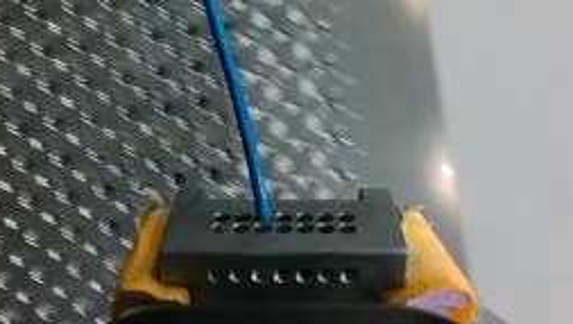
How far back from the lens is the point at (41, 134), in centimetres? Somewhere near 37.0 cm.
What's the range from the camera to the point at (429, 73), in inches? Maybe 15.0 in.
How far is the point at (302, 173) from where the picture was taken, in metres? The point at (302, 173) sits about 0.377 m away.
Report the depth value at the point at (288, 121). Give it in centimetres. I'd say 37.7 cm.
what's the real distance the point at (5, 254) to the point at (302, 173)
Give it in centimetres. Estimated: 16.8 cm.
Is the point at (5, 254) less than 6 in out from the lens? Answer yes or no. No.
